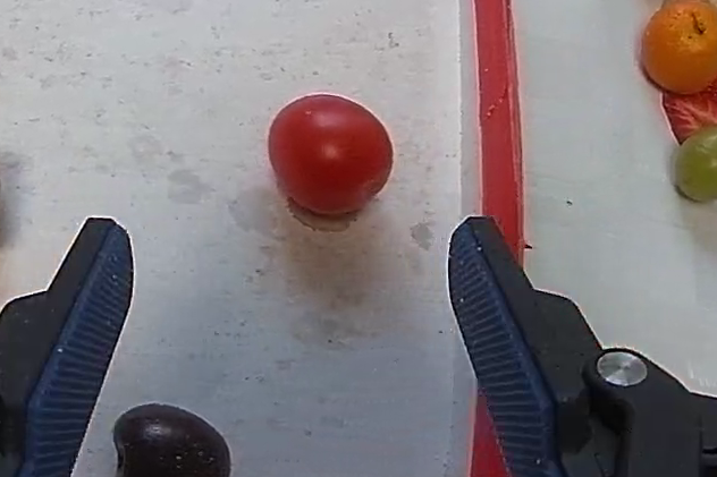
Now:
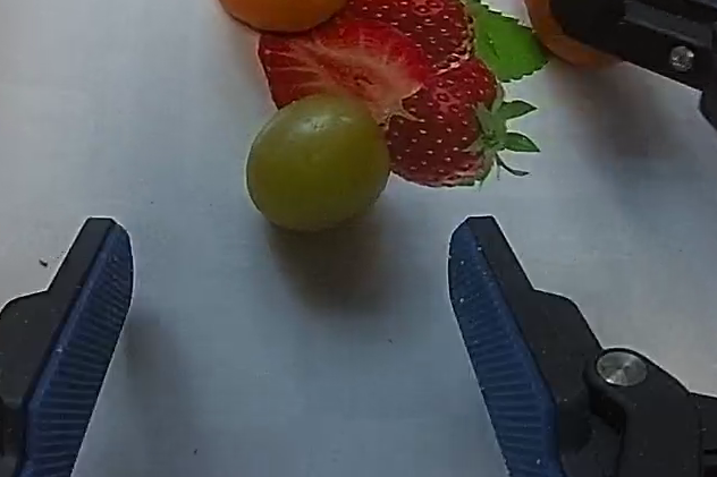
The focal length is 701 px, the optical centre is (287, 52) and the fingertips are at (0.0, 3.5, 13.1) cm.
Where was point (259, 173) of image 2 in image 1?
[678, 169]
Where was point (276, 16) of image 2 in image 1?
[680, 83]
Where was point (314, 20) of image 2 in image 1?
[694, 90]
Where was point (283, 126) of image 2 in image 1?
[692, 146]
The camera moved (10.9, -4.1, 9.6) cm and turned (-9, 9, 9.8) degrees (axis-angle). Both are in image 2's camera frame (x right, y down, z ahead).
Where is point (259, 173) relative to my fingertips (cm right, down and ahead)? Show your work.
Match in image 1: (678, 169)
Lens distortion: too large to triangulate
Depth ≈ 13.1 cm
Right of the camera = (x - centre x) * depth / focal length = (259 - 287) * 13.1 / 701 = -0.5 cm
Down from the camera = (y - centre y) * depth / focal length = (173 - 52) * 13.1 / 701 = 2.3 cm
From the fingertips = (right, down, depth) - fingertips = (-0.5, 2.3, 13.1) - (0.0, 3.5, 13.1) = (-0.5, -1.2, 0.0) cm
Between the fingers? maybe
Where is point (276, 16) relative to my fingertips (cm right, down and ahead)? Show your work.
Match in image 1: (680, 83)
Lens distortion: too large to triangulate
Depth ≈ 14.9 cm
Right of the camera = (x - centre x) * depth / focal length = (276 - 287) * 14.9 / 701 = -0.2 cm
Down from the camera = (y - centre y) * depth / focal length = (16 - 52) * 14.9 / 701 = -0.8 cm
From the fingertips = (right, down, depth) - fingertips = (-0.2, -0.8, 14.9) - (0.0, 3.5, 13.1) = (-0.2, -4.3, 1.8) cm
Between the fingers? no
